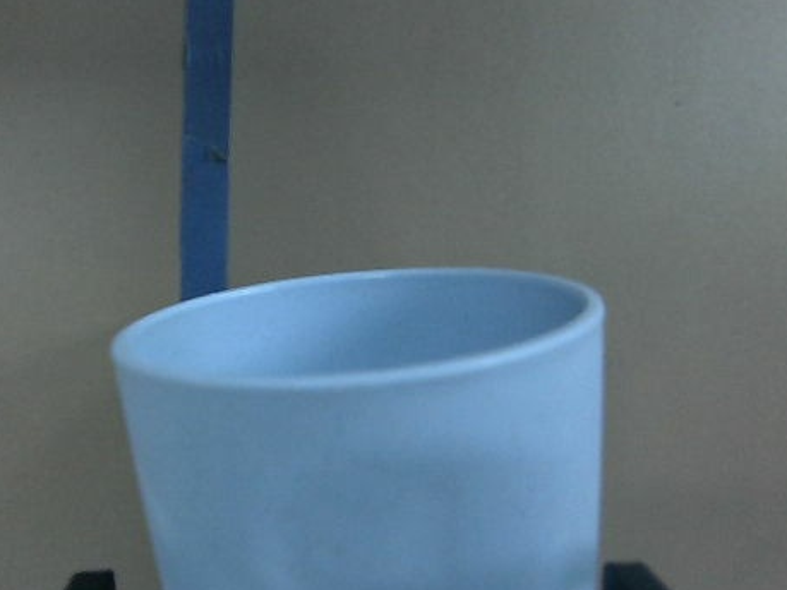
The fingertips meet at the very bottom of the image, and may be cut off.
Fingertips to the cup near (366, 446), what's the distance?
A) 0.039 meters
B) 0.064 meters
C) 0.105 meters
A)
